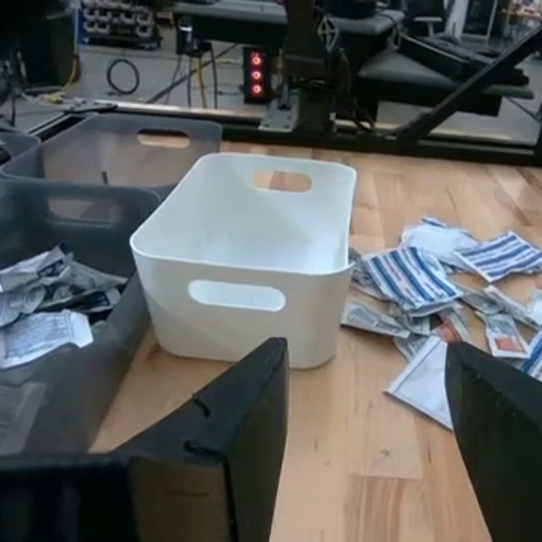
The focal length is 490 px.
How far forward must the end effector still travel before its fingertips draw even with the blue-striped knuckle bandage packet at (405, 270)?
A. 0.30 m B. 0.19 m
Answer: A
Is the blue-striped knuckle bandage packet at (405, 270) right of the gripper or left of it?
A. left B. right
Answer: B
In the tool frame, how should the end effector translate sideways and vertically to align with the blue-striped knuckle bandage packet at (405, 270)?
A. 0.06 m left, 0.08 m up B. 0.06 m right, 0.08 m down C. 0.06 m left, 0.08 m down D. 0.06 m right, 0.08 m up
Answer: B
